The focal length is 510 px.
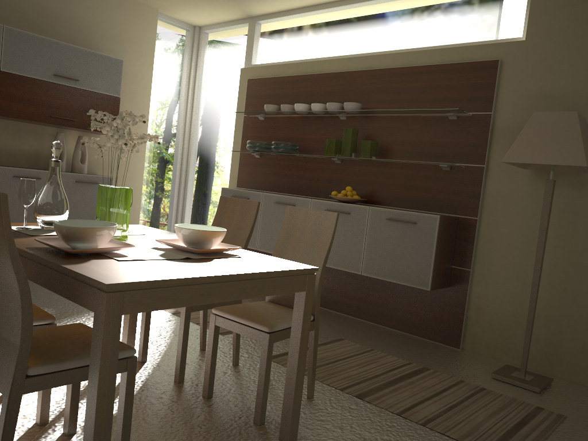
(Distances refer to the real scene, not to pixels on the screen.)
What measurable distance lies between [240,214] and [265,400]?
118 cm

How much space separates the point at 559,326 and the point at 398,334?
3.99ft

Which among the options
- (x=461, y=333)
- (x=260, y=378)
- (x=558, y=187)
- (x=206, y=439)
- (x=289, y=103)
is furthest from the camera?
(x=289, y=103)

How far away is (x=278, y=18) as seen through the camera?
557 centimetres

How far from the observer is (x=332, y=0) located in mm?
5029

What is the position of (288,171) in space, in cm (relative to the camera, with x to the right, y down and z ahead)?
(-6, -50, 522)

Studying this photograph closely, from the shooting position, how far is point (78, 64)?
496cm

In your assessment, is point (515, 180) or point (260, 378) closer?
point (260, 378)

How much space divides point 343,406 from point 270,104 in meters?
3.25

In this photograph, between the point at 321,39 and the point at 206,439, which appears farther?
the point at 321,39

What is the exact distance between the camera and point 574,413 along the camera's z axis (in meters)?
2.96

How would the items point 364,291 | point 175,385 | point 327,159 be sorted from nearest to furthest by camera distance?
1. point 175,385
2. point 364,291
3. point 327,159

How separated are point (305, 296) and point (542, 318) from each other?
7.51 feet

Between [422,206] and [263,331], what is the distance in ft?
7.54

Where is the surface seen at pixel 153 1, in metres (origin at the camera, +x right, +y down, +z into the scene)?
(-1.56, -2.43, 5.66)

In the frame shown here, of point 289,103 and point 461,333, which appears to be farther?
point 289,103

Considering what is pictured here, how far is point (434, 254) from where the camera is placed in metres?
3.79

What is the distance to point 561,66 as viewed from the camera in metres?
3.61

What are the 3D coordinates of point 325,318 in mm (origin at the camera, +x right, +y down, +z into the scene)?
(276, 870, 4498)

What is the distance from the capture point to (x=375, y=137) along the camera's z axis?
4.55 m

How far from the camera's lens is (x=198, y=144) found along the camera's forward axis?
6.43 m

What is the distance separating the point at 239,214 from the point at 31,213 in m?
2.71

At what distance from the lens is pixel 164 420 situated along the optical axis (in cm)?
234
